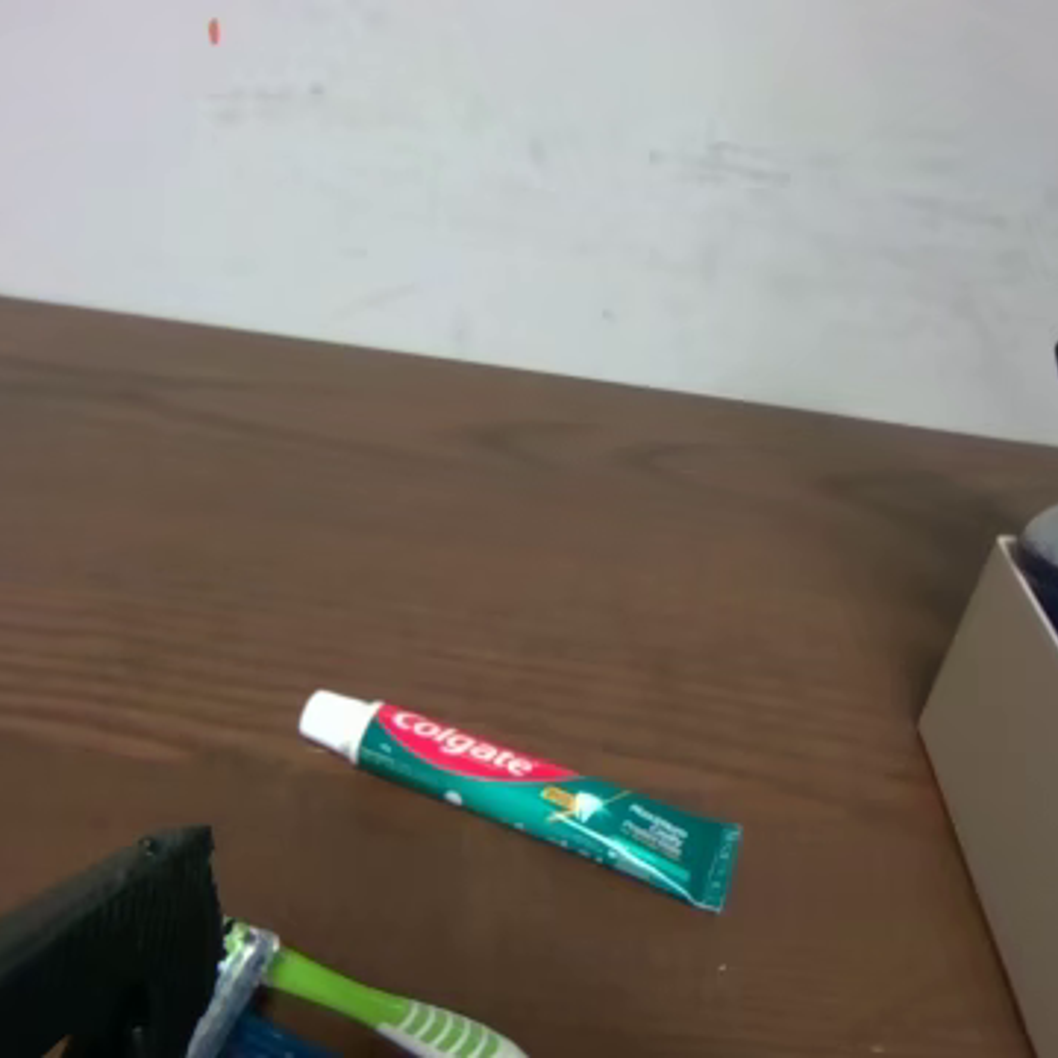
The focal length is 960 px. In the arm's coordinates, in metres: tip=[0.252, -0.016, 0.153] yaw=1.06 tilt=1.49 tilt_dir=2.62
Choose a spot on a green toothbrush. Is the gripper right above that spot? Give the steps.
Green toothbrush: pixel (398, 1012)
Spot straight below the gripper: below the image
Gap right in the image ~ -0.034 m
Gap up in the image ~ 0.077 m
Image right, in the arm's axes = (cos(yaw), sin(yaw)) = (cos(1.06), sin(1.06)) = (0.489, 0.872)
Image up, in the arm's axes = (-sin(yaw), cos(yaw)) = (-0.872, 0.489)
Move = gap right * image right + gap up * image up = -0.034 * (0.489, 0.872) + 0.077 * (-0.872, 0.489) = (-0.084, 0.008) m
New position = tip + move = (0.252, -0.016) + (-0.084, 0.008) = (0.168, -0.008) m
Distance to move = sqrt((-0.084)**2 + 0.008**2) = 0.084 m
Lined up (within 0.02 m)? 0.084 >= 0.02, so no
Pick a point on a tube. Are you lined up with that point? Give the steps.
Tube: pixel (665, 847)
Spot straight below the gripper: below the image
Gap right in the image ~ 0.034 m
Gap up in the image ~ 0.140 m
Image right, in the arm's axes = (cos(yaw), sin(yaw)) = (cos(1.06), sin(1.06)) = (0.489, 0.872)
Image up, in the arm's axes = (-sin(yaw), cos(yaw)) = (-0.872, 0.489)
Move = gap right * image right + gap up * image up = 0.034 * (0.489, 0.872) + 0.140 * (-0.872, 0.489) = (-0.105, 0.098) m
New position = tip + move = (0.252, -0.016) + (-0.105, 0.098) = (0.147, 0.082) m
Distance to move = sqrt((-0.105)**2 + 0.098**2) = 0.144 m
Lined up (within 0.02 m)? 0.144 >= 0.02, so no
